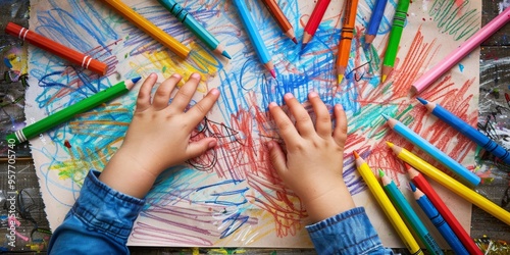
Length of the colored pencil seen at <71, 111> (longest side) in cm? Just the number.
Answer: 16.0
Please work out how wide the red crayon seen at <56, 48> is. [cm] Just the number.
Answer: 1.2
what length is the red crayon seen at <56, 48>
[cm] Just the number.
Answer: 12.1
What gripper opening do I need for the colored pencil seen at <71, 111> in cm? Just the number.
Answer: 1.2
